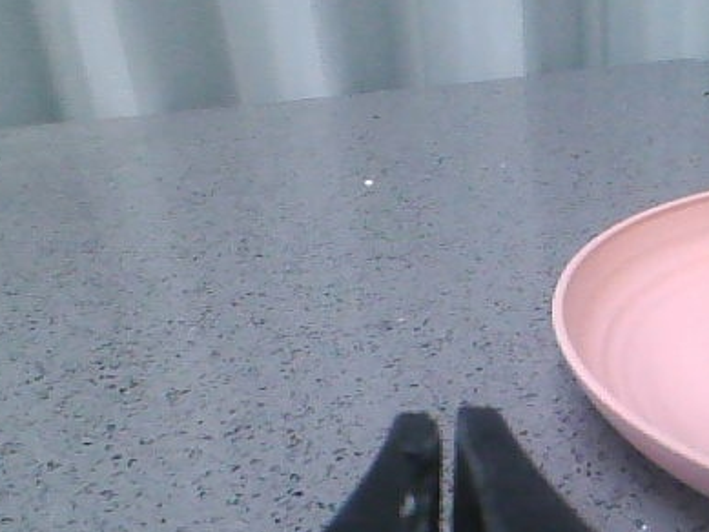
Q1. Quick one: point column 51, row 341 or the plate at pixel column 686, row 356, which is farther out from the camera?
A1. point column 51, row 341

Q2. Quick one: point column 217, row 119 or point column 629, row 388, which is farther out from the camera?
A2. point column 217, row 119

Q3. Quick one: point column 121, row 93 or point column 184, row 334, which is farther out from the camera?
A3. point column 121, row 93

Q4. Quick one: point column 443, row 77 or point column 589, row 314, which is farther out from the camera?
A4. point column 443, row 77

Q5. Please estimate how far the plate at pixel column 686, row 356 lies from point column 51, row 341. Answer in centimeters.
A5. 23.6

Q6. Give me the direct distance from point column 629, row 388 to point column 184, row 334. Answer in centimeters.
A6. 17.2

